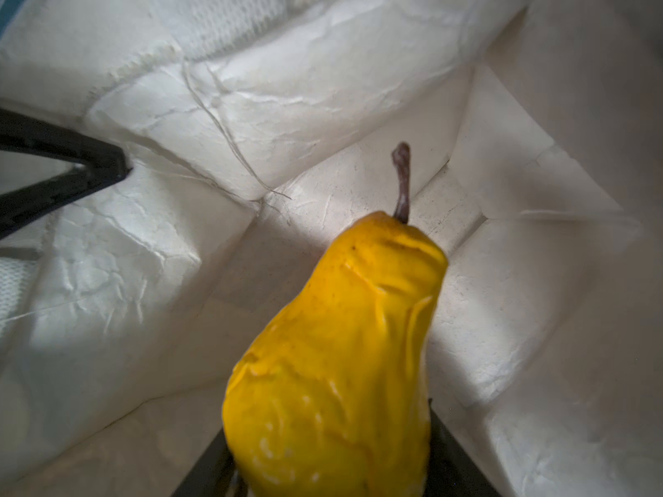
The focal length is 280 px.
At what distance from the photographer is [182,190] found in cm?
15.4

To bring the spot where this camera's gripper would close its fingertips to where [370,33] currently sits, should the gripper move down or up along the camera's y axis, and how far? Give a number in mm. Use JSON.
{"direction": "up", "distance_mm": 107}

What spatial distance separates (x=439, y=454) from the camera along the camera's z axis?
71 millimetres

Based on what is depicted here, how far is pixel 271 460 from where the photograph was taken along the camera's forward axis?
0.059 m

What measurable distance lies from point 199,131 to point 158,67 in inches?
1.19

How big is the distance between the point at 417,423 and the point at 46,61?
14.8 centimetres

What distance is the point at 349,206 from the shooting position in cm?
23.7

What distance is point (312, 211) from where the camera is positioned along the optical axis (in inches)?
9.17

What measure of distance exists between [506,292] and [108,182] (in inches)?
10.42

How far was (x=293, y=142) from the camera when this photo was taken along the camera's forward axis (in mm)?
128

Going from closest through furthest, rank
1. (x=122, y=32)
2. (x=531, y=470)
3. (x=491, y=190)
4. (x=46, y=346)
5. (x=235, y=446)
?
(x=235, y=446) → (x=122, y=32) → (x=46, y=346) → (x=531, y=470) → (x=491, y=190)

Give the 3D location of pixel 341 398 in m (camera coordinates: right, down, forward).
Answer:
(0.002, 0.031, 0.061)

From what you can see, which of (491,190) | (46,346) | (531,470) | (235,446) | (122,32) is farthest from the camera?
(491,190)

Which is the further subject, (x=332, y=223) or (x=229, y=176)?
(x=332, y=223)

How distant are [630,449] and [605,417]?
0.014 m

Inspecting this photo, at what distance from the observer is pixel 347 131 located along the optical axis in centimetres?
12.4

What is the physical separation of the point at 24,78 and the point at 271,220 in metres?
0.149

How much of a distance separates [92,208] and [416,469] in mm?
164

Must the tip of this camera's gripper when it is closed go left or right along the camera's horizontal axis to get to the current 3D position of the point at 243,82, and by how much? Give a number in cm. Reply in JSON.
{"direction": "left", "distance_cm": 2.7}

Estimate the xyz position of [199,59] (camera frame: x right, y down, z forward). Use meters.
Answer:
(-0.042, -0.056, 0.090)

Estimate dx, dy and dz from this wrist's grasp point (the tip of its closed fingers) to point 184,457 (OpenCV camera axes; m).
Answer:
(-0.105, 0.088, 0.104)

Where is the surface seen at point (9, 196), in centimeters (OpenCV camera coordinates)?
(-11.4, -1.7, 9.8)

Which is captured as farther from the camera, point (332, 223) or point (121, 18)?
point (332, 223)

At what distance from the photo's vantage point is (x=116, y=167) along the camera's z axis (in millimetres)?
125

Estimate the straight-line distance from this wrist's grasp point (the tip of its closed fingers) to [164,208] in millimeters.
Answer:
124

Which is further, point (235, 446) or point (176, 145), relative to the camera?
point (176, 145)

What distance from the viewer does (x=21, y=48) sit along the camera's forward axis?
0.277 feet
